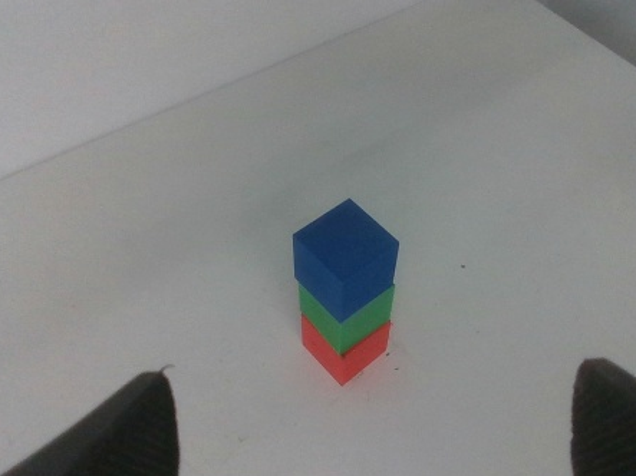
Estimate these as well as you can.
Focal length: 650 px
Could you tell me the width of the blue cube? Approximately 7 centimetres.
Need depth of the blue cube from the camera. The depth is 42 centimetres.
